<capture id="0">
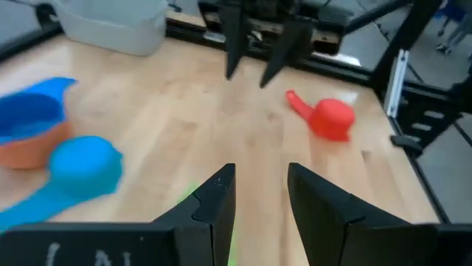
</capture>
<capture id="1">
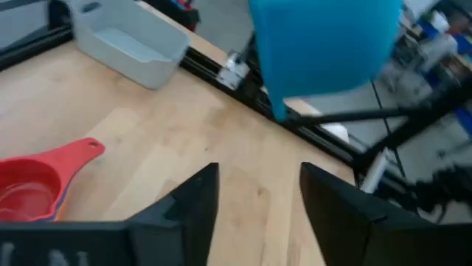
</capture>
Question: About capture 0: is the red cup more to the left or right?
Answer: right

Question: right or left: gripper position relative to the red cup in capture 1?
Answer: right

